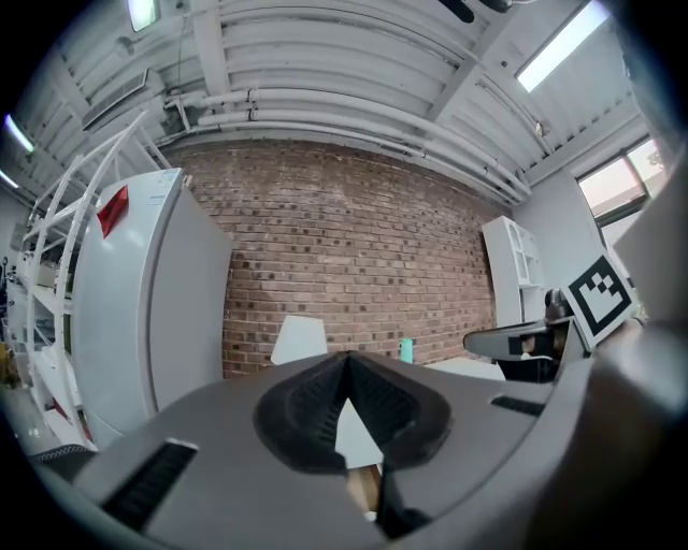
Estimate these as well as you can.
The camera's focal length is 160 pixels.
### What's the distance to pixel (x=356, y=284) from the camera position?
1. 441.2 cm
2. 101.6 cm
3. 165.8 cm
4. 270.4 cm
2

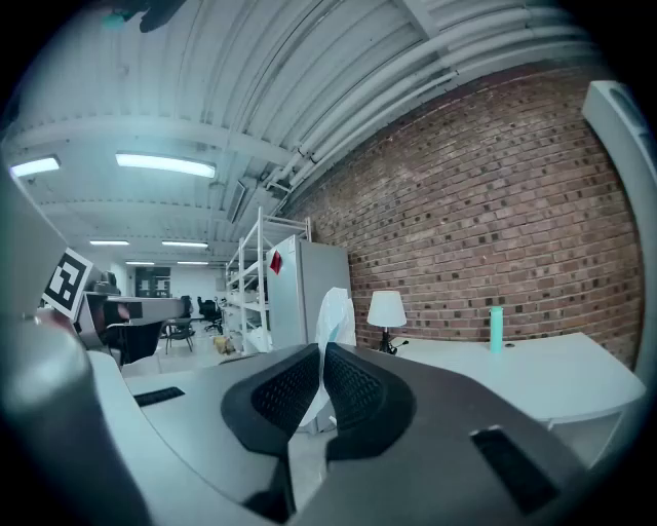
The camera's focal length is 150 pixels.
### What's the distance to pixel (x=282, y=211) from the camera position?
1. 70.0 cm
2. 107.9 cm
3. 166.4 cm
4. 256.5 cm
4

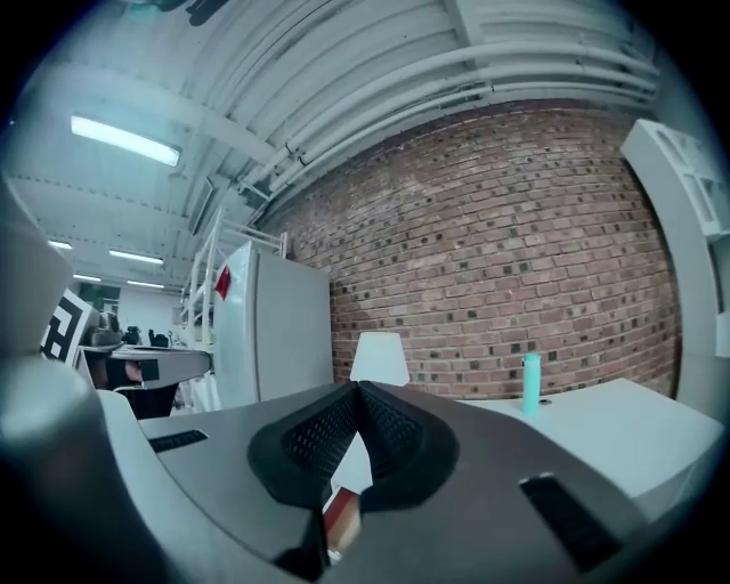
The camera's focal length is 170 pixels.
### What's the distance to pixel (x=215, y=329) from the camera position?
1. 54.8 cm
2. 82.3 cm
2

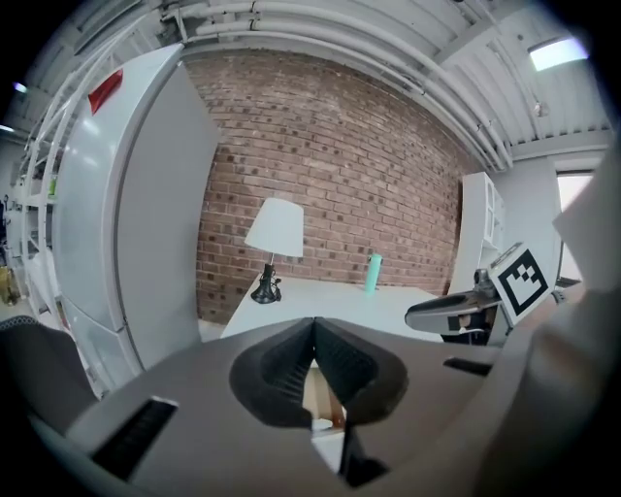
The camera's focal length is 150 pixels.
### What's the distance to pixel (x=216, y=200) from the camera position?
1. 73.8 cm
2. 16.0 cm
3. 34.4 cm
1

